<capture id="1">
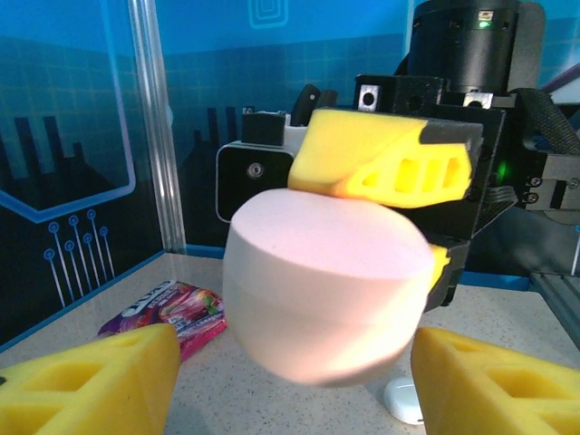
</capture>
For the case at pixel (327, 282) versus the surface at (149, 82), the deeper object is the surface at (149, 82).
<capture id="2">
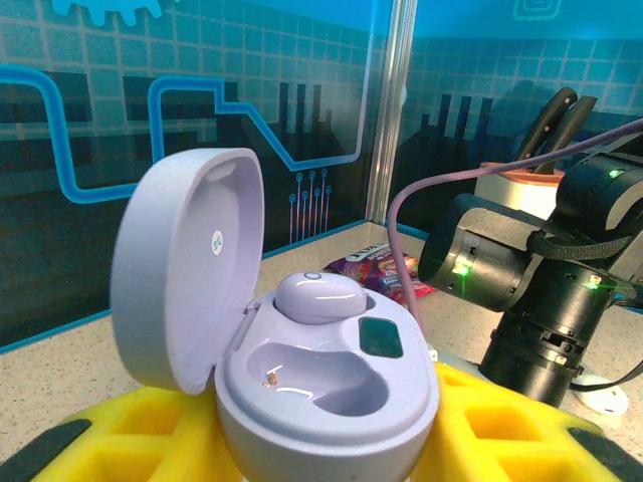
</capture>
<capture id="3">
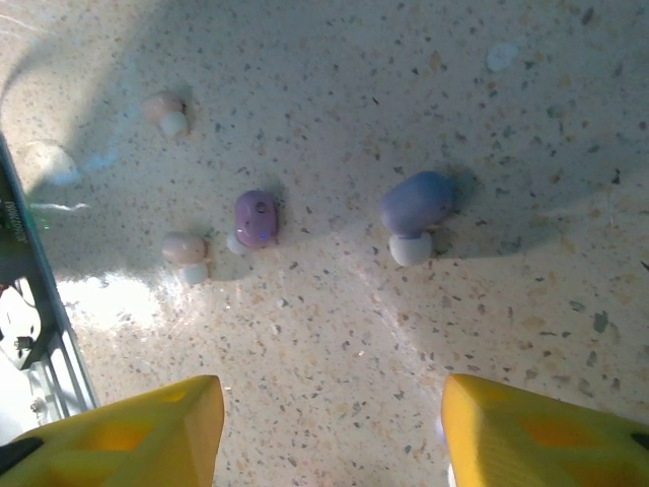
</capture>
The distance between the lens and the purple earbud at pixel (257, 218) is 146 mm.
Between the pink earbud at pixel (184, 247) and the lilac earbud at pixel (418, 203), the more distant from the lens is the pink earbud.
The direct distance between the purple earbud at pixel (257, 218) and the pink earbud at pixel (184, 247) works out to 47 mm.
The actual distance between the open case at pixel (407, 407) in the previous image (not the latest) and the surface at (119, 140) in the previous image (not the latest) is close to 529 mm.
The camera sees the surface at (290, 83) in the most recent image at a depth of 149 mm.
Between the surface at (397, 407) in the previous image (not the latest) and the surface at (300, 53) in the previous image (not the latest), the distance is 704 mm.
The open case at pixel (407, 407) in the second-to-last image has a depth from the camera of 60 mm.
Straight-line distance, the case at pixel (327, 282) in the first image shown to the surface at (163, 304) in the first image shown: 480 mm.
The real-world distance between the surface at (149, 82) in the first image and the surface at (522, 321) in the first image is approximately 767 mm.
